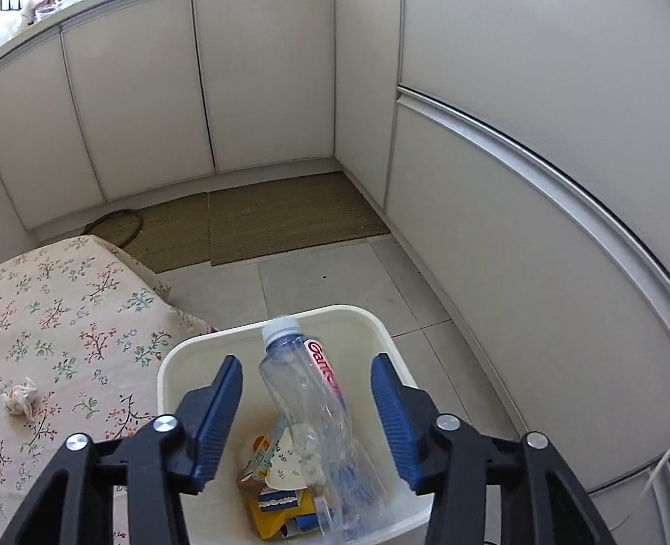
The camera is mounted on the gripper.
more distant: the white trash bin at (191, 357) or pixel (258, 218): pixel (258, 218)
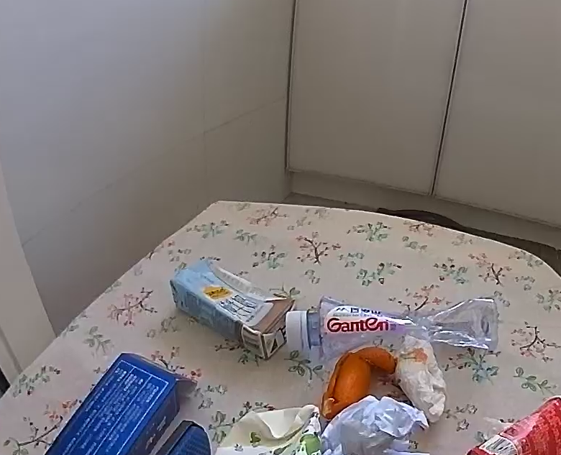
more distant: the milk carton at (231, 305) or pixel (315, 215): pixel (315, 215)
